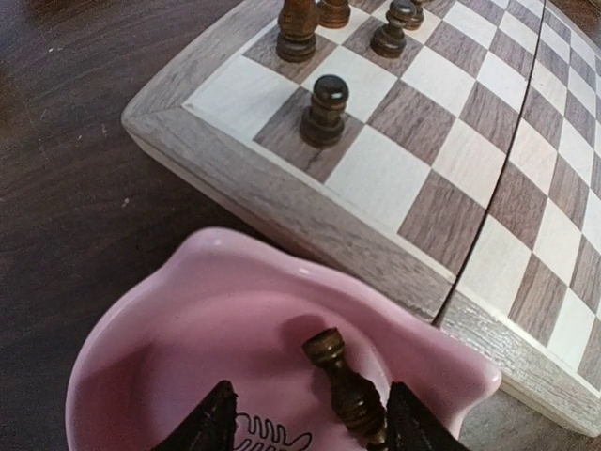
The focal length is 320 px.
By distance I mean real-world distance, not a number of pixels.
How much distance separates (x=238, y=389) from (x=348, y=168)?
8.9 centimetres

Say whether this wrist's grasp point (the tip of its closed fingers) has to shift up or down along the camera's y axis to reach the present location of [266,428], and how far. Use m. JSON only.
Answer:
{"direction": "down", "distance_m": 0.019}

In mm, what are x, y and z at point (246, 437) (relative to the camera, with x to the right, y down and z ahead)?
(-23, 76, 100)

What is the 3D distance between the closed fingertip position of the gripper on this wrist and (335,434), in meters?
0.03

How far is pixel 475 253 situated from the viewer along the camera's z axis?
0.352 ft

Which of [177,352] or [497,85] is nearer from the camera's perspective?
[177,352]

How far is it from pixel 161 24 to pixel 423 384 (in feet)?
0.72

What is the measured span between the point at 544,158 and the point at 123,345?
194 millimetres

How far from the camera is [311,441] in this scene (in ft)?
0.34

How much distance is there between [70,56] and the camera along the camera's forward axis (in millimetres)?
136

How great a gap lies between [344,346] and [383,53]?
120 mm

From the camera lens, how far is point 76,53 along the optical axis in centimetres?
13.6

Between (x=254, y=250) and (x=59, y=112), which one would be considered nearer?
(x=254, y=250)

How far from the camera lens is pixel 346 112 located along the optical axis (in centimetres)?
11.4

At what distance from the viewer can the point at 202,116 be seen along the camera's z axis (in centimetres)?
10.8

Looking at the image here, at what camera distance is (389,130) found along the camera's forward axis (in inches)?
4.48

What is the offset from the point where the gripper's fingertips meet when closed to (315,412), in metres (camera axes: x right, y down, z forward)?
(0.001, 0.013, 0.012)

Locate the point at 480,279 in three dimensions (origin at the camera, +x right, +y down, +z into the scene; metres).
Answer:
(0.064, 0.017, 0.105)

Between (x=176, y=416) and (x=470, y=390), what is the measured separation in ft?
0.33

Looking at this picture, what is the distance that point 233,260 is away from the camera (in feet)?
0.23

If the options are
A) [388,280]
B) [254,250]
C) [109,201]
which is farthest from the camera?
[109,201]

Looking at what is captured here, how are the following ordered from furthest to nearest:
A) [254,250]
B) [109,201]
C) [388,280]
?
[109,201]
[388,280]
[254,250]

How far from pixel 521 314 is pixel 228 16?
18.2 centimetres

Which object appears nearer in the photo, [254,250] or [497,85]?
[254,250]

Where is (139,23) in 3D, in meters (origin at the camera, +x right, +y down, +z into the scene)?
(-0.104, -0.129, 0.144)

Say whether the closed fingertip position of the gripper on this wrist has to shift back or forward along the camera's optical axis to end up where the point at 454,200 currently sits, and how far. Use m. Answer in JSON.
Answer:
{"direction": "forward", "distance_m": 0.017}

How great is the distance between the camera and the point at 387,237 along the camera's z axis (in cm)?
10.5
